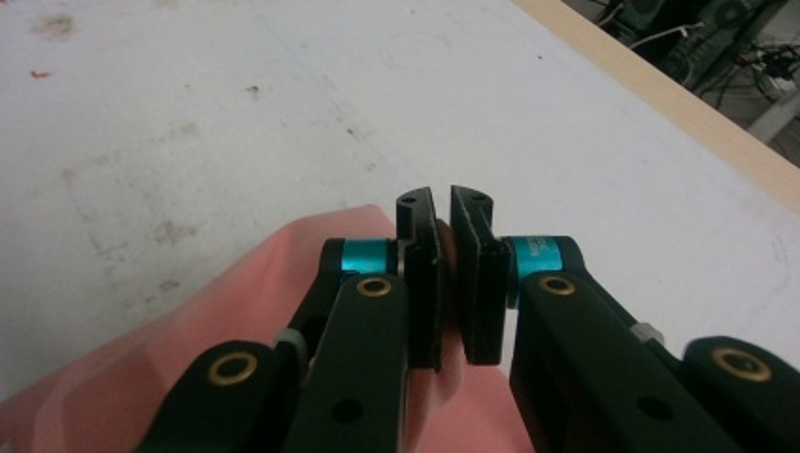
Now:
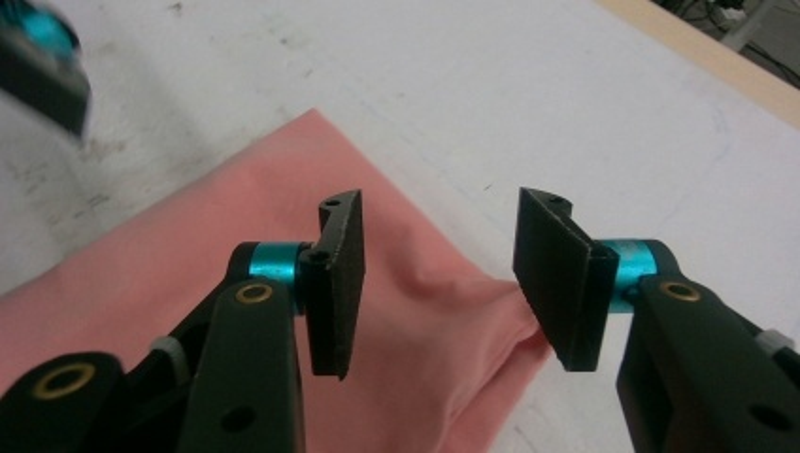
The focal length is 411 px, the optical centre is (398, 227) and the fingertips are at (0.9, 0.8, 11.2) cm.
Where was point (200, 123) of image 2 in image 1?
[268, 212]
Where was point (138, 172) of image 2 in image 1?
[207, 259]
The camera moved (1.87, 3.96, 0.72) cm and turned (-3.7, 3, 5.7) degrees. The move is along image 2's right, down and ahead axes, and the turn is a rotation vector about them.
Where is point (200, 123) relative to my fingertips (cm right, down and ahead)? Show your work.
Same point in image 1: (268, 212)
Lens distortion: small
Without the rotation = (268, 212) rotated by (3.7, -3, -5.7) degrees = (241, 199)
Shift in y = 199 - 123 = 76 px
Pixels from centre = 199 - 227 = -28 px
Depth = (focal length * move down - pixels from centre * move ahead) / shift = (411 * 3.96 - (-28) * 0.72) / 76 = (1627.56 - (-20.16)) / 76 = 1647.72 / 76 = 21.7 cm
Right of the camera = (x - centre x) * depth / focal length = (200 - 398) * 21.7 / 411 = -10.5 cm
Down from the camera = (y - centre y) * depth / focal length = (123 - 227) * 21.7 / 411 = -5.5 cm
Offset = (right, down, depth) - fingertips = (-10.5, -5.5, 21.7) - (0.9, 0.8, 11.2) = (-11.4, -6.3, 10.5) cm
If I closed now, would that point be between the fingertips? no
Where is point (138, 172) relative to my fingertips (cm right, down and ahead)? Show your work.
Same point in image 1: (207, 259)
Lens distortion: small
Without the rotation = (207, 259) rotated by (3.7, -3, -5.7) degrees = (184, 253)
Shift in y = 253 - 172 = 81 px
Pixels from centre = 253 - 227 = 26 px
Depth = (focal length * move down - pixels from centre * move ahead) / shift = (411 * 3.96 - 26 * 0.72) / 81 = (1627.56 - 18.72) / 81 = 1608.84 / 81 = 19.9 cm
Right of the camera = (x - centre x) * depth / focal length = (138 - 398) * 19.9 / 411 = -12.6 cm
Down from the camera = (y - centre y) * depth / focal length = (172 - 227) * 19.9 / 411 = -2.7 cm
Offset = (right, down, depth) - fingertips = (-12.6, -2.7, 19.9) - (0.9, 0.8, 11.2) = (-13.5, -3.5, 8.7) cm
If I closed now, would that point be between the fingertips? no
